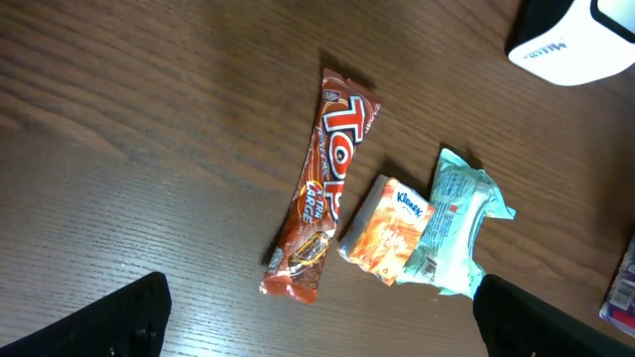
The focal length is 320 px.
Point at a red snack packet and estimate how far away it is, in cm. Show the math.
Pixel: (349, 108)
Edges: (290, 296), (354, 82)
Apparent size = √((354 - 290)² + (296 - 82)²) = 223 px
Real size ≈ 17.0 cm
Distance from the camera = focal length · real size / apparent size = 320 · 17.0 / 223 = 24.4 cm
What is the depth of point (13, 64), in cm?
19.4
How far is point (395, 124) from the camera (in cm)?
27.3
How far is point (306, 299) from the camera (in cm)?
25.8
